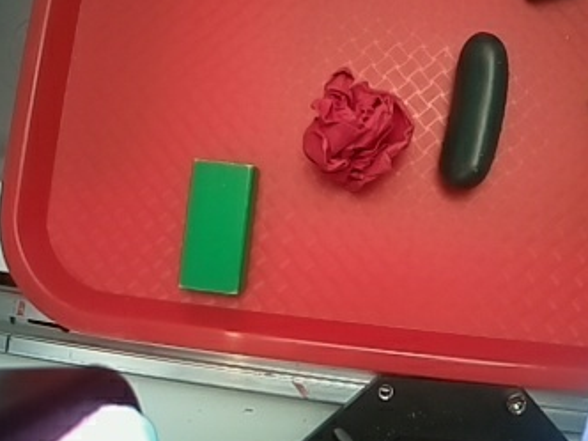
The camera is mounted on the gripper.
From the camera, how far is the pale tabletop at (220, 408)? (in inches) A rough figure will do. That's 12 inches.
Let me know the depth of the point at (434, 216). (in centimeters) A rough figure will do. The point at (434, 216) sits about 28 centimeters away.
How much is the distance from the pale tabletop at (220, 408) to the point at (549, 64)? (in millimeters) Close to 239 millimeters.
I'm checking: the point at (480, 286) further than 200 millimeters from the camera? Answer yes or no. Yes.
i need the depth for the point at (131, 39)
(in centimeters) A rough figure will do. It's about 31 centimeters away.
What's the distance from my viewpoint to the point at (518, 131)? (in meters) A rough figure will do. Close to 0.27 meters.
